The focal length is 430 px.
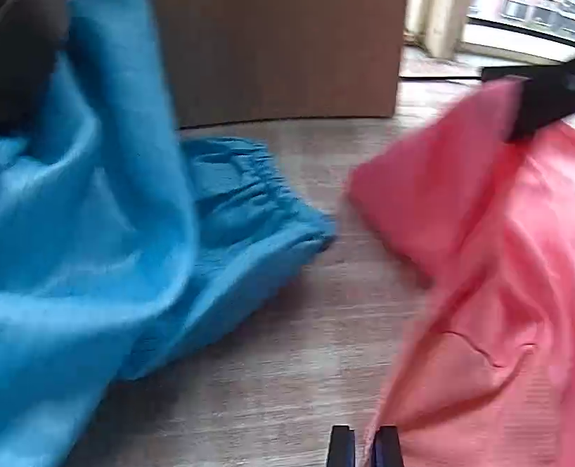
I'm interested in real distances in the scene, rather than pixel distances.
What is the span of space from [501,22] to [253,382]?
1.408ft

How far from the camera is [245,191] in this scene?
0.183m

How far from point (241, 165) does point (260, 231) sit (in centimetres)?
3.7

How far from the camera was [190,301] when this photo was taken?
13.7cm

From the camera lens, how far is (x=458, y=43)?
1.122 ft

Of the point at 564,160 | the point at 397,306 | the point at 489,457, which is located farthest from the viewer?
the point at 564,160

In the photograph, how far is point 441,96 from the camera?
278 mm

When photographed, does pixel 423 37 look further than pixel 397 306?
Yes

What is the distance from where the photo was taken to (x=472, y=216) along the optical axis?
161mm

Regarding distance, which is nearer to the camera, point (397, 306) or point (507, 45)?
point (397, 306)

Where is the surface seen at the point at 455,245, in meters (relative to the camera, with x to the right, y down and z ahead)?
(0.066, 0.003, 0.162)

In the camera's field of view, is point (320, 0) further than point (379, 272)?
Yes

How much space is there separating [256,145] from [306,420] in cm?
12.8

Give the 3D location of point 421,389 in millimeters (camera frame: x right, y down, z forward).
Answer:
(42, 49, 124)

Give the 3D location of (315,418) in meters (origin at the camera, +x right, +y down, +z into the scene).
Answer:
(0.008, 0.059, 0.129)

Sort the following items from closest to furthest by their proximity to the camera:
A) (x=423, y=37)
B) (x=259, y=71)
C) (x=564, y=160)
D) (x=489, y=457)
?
(x=489, y=457), (x=564, y=160), (x=259, y=71), (x=423, y=37)

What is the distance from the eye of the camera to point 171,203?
0.145 metres

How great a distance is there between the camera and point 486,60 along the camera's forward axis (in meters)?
0.329

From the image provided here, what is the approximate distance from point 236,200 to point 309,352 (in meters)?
0.071

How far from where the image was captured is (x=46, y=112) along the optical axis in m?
0.132

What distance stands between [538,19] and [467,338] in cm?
42.7

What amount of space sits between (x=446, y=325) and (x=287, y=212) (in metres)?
0.075

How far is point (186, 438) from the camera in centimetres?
12.6
